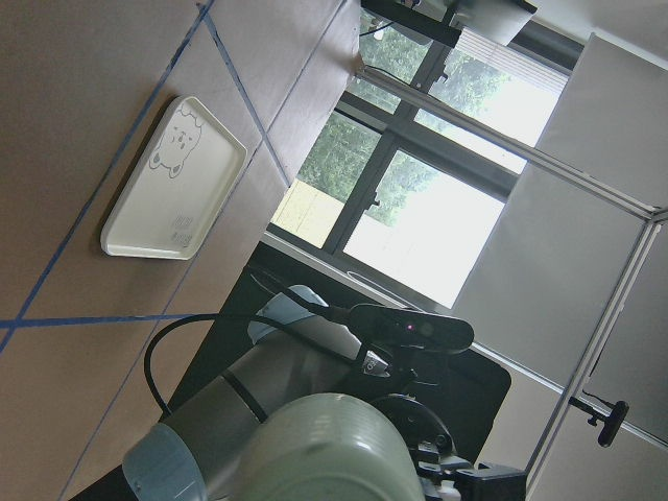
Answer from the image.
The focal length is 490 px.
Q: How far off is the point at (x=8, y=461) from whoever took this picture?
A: 0.641 m.
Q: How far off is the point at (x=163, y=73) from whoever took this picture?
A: 0.537 m.
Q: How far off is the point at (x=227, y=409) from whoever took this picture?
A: 0.407 m.
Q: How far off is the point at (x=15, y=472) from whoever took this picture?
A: 0.674 m.
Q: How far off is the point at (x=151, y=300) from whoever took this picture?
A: 0.824 m.
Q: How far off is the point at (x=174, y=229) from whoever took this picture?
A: 0.767 m.
